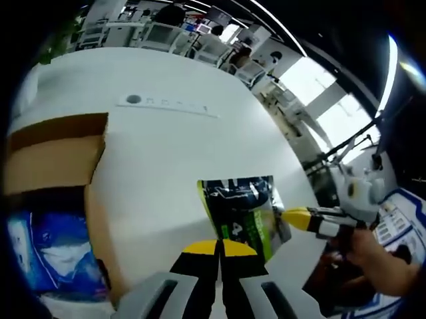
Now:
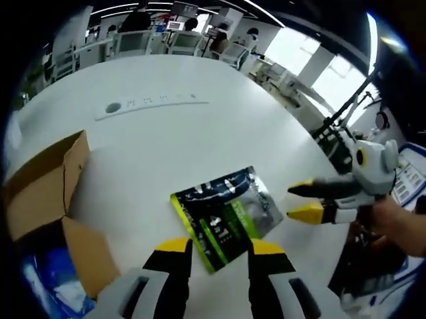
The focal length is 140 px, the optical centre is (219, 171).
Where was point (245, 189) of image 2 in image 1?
moved
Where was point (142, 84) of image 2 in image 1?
[162, 83]
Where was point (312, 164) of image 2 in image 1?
[299, 194]
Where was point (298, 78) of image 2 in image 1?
[306, 108]
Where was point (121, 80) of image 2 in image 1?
[144, 73]
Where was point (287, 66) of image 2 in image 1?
[298, 95]
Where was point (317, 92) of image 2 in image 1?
[320, 126]
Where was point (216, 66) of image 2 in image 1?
[231, 81]
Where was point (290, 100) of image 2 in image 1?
[293, 128]
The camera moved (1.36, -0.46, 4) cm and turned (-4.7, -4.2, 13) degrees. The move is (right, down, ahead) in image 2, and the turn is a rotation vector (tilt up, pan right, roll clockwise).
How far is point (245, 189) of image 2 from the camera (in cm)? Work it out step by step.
Same point in image 1: it moved, so can't triangulate
Depth ≈ 23.2 cm
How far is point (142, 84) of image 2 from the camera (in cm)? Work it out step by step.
Same point in image 1: (162, 83)
Lens distortion: too large to triangulate
Depth ≈ 31.7 cm
